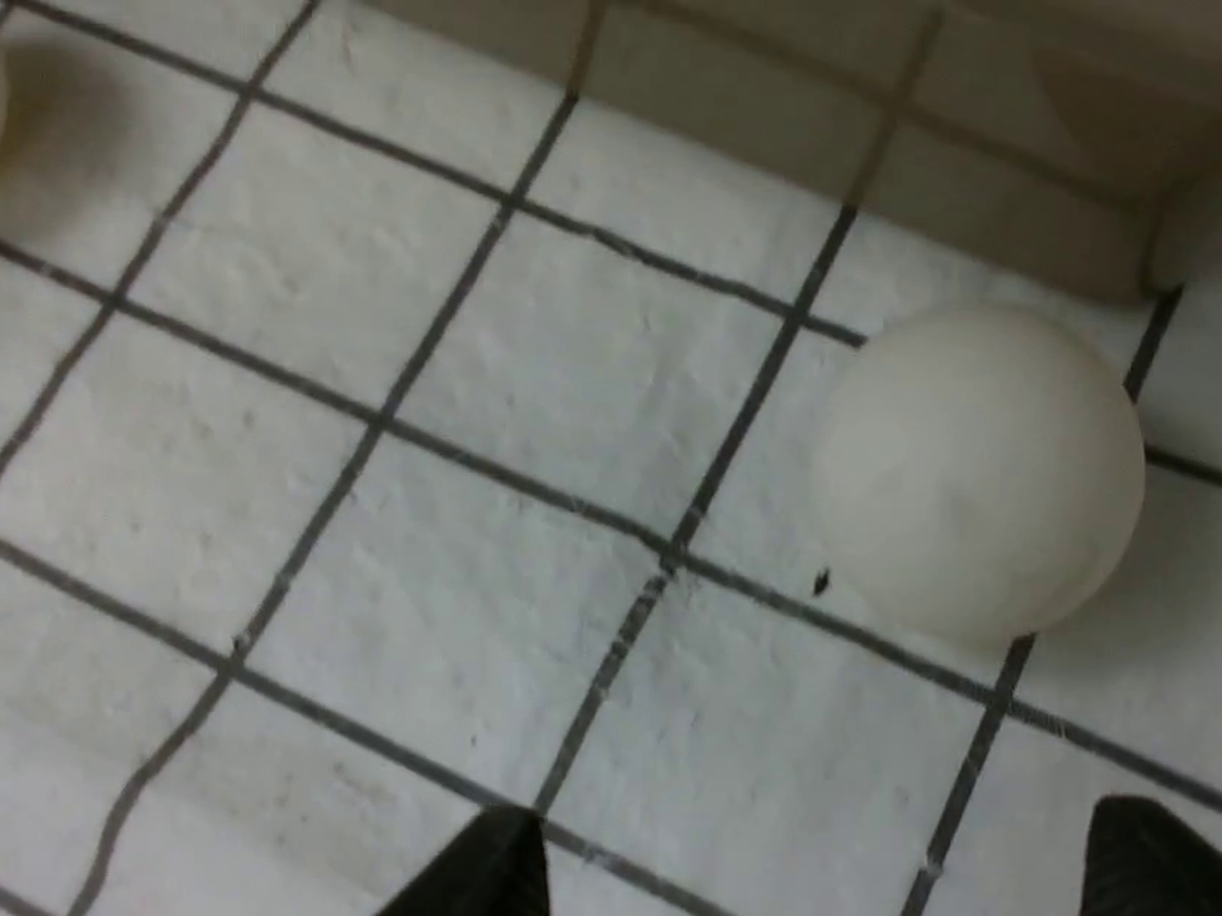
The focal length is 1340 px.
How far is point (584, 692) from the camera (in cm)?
17.7
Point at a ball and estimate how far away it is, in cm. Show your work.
Pixel: (977, 470)
Endpoints: (922, 631), (1034, 314)
Size in pixels = √((1034 − 922)² + (631 − 314)²) = 336 px
Physical size ≈ 3.9 cm
Distance from the camera = focal length × physical size / size in pixels = 1340 × 3.9 / 336 = 15.6 cm
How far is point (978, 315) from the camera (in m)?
0.157
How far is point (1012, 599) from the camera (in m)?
0.151
